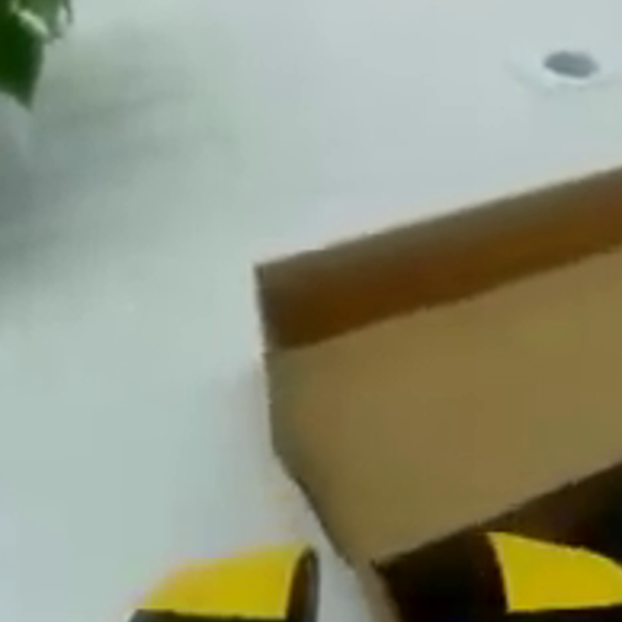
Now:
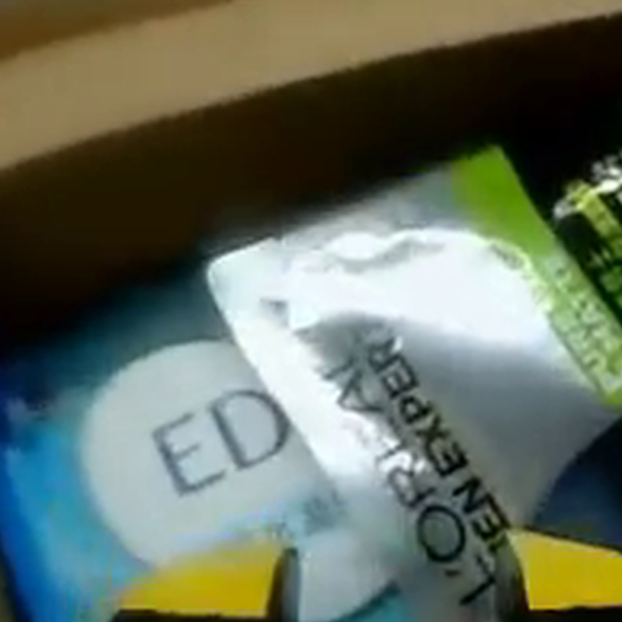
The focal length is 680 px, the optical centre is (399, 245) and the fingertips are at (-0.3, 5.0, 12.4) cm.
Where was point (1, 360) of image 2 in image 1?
out of view
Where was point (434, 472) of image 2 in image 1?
out of view
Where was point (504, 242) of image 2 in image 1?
out of view
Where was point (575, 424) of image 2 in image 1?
out of view
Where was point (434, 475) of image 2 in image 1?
out of view
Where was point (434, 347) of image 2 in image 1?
out of view
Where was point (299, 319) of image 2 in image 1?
out of view
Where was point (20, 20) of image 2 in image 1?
[386, 291]
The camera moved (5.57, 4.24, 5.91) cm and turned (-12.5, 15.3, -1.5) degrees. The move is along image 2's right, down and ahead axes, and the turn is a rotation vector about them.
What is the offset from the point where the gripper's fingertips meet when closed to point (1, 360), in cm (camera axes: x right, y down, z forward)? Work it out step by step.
Match in image 1: out of view, so can't triangulate
Depth ≈ 13.9 cm
Right of the camera ≈ -9.4 cm
Down from the camera ≈ 2.7 cm
From the fingertips = (right, down, depth) - fingertips = (-9.4, 2.7, 13.9) - (-0.3, 5.0, 12.4) = (-9.1, -2.3, 1.5) cm
Between the fingers? no
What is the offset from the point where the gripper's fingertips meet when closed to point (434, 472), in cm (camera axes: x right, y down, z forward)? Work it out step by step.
Match in image 1: out of view, so can't triangulate
Depth ≈ 14.0 cm
Right of the camera ≈ 0.7 cm
Down from the camera ≈ 4.9 cm
From the fingertips = (right, down, depth) - fingertips = (0.7, 4.9, 14.0) - (-0.3, 5.0, 12.4) = (1.0, -0.1, 1.6) cm
Between the fingers? no
